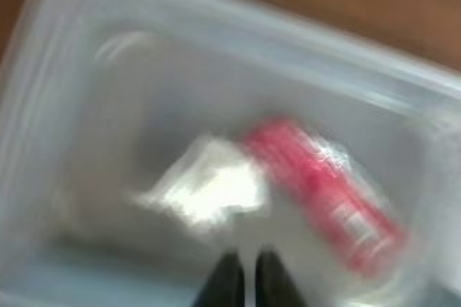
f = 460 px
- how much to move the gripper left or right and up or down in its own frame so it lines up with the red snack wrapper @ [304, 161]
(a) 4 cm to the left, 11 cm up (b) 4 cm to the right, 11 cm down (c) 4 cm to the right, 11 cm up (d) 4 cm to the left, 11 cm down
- b
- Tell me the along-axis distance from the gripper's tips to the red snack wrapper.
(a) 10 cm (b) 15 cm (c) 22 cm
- c
